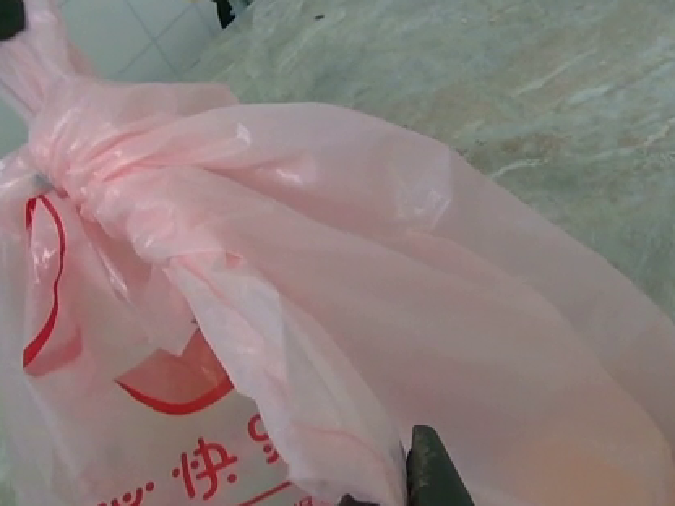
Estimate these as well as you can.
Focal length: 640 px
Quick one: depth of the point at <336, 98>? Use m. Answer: It's roughly 0.587 metres from the lens.
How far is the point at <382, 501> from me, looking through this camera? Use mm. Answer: 71 millimetres, roughly.
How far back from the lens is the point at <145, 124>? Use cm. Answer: About 17.3 centimetres from the camera.
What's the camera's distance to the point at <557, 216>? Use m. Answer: The depth is 0.389 metres.
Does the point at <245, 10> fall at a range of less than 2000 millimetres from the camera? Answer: Yes.
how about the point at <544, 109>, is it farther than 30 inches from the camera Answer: No.
